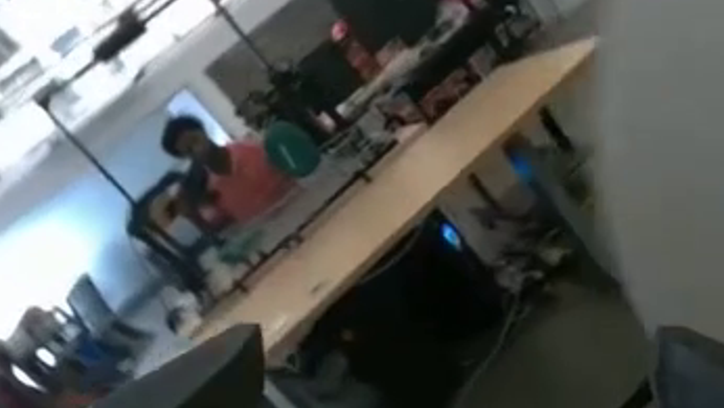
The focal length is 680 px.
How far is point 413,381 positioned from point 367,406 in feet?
0.626

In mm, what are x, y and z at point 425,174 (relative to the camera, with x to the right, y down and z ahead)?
(199, -88, 2089)

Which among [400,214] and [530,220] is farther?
[530,220]

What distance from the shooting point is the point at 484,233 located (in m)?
3.328

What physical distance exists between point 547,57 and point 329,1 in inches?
41.00

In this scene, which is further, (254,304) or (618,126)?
(254,304)

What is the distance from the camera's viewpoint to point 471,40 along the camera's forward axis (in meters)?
2.910

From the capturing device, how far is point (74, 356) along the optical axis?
4.345 metres

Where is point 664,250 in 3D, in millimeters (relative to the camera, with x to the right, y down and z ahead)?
(76, 12, 166)

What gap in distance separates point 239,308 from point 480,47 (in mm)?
1530

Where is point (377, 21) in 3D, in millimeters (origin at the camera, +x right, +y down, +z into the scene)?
(71, -776, 2938)

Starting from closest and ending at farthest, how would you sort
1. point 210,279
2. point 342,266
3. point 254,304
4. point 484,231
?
point 342,266 < point 254,304 < point 210,279 < point 484,231

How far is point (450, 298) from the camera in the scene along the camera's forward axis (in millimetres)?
2700

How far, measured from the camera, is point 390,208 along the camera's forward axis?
6.679 ft

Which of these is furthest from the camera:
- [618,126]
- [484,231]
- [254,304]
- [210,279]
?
[484,231]

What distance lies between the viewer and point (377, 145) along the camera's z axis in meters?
2.791

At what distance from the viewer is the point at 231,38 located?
338.2 cm

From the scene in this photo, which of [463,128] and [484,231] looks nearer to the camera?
[463,128]

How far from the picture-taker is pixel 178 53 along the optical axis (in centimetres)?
335.7

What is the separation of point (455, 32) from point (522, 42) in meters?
0.316

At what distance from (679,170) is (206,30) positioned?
341.4 cm

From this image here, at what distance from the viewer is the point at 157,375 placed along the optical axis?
85 mm

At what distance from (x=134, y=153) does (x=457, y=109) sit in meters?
1.563
